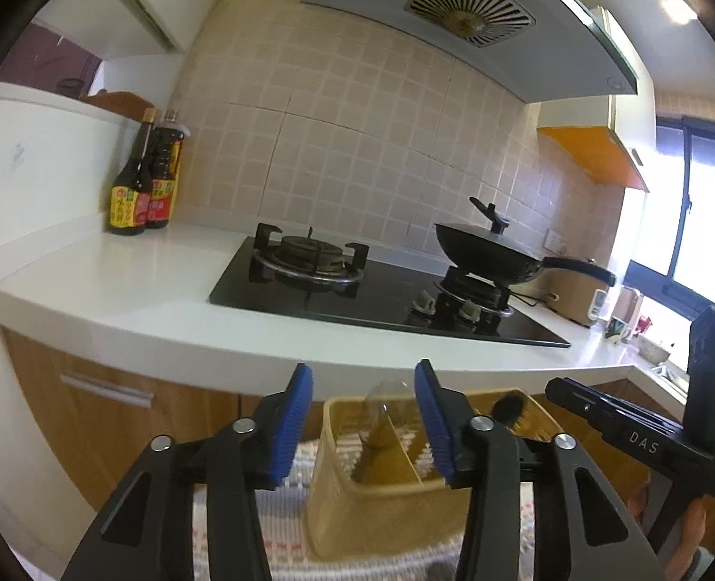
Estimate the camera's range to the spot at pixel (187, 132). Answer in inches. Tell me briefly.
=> From the lens, the spot at pixel (187, 132) is about 23 in away.
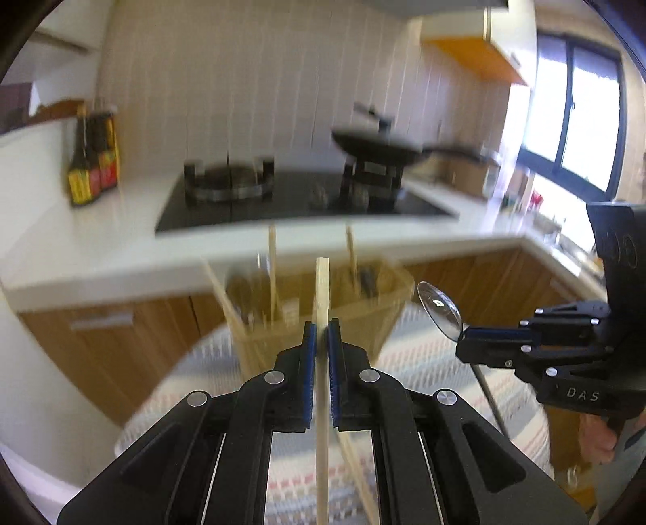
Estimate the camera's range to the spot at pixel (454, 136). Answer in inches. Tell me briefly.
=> From the lens, the spot at pixel (454, 136) is about 41 in away.
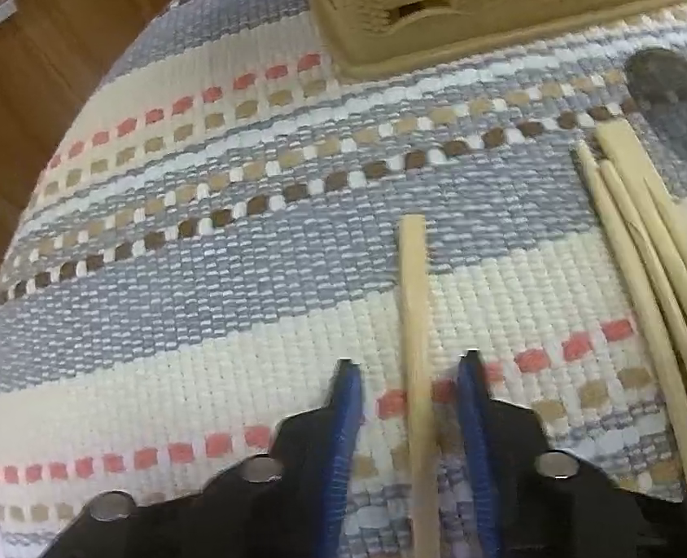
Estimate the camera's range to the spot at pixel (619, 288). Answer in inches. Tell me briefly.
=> From the lens, the spot at pixel (619, 288) is about 5 in away.
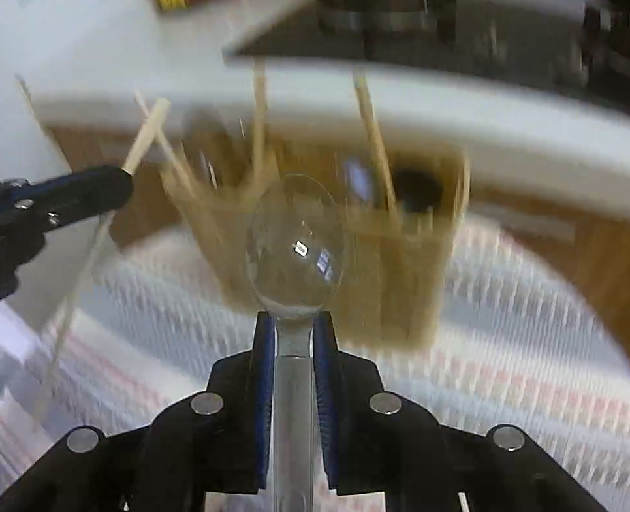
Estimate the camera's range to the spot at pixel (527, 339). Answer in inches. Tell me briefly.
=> From the lens, the spot at pixel (527, 339) is about 12 in away.
